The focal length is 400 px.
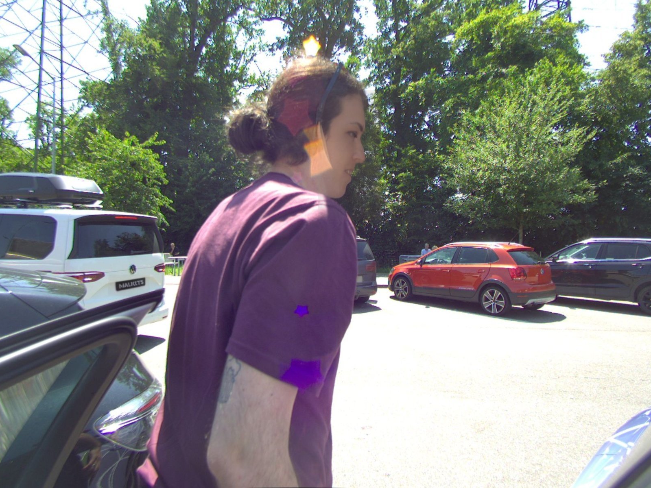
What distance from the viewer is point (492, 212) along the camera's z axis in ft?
61.2

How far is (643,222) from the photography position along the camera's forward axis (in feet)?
65.0

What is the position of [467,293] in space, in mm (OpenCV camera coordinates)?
(3357, 1029, 8959)

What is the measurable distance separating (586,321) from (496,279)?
5.46 ft

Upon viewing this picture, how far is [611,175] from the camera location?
66.7 feet

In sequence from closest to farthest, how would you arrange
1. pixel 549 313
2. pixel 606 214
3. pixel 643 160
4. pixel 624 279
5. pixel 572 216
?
pixel 549 313
pixel 624 279
pixel 572 216
pixel 643 160
pixel 606 214

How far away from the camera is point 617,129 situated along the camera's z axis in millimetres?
21052

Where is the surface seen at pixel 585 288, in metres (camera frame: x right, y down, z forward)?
(6.34, 0.99, 9.70)

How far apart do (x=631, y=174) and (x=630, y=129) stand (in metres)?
2.48

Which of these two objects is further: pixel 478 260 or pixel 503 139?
pixel 503 139

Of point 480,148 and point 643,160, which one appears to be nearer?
point 480,148

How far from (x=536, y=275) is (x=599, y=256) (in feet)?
8.23

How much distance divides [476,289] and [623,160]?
16.9 m

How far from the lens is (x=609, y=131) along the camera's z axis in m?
21.6

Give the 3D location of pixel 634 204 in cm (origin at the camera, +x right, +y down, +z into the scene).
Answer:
(1691, -202, 2195)

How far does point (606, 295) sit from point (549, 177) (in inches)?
311

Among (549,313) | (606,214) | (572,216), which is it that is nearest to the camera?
(549,313)

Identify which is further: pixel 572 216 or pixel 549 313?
pixel 572 216

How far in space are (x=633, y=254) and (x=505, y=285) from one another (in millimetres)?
3393

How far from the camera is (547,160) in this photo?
16.6m

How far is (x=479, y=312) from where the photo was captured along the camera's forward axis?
8.58 metres

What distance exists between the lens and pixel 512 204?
693 inches

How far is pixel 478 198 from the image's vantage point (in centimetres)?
1812
